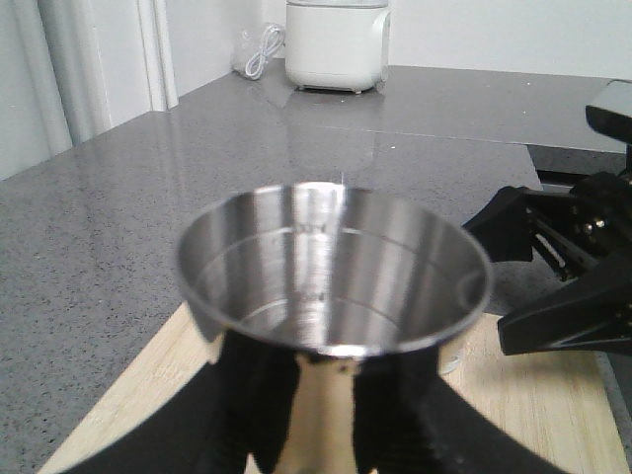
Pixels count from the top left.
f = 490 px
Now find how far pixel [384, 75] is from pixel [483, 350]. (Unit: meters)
~0.812 meters
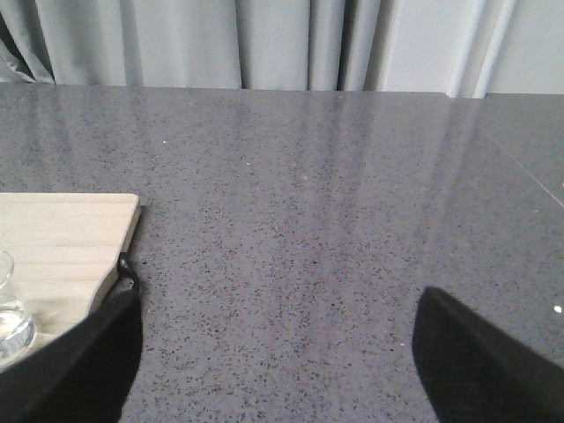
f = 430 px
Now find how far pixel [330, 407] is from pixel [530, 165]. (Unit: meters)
~0.440 meters
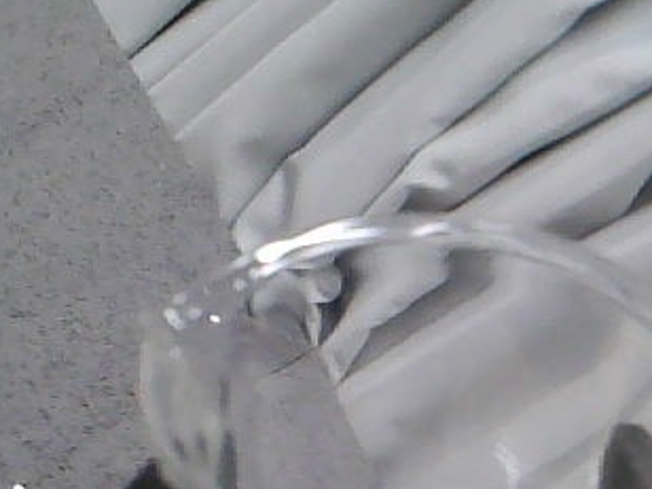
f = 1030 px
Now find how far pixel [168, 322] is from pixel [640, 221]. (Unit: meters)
~0.453 meters
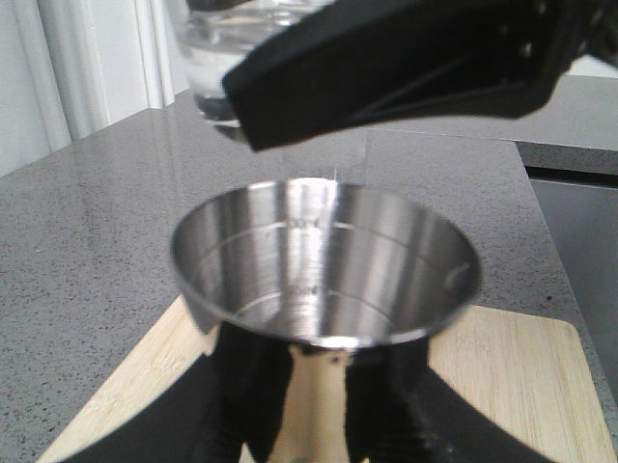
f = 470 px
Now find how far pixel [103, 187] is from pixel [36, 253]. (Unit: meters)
~0.146 meters
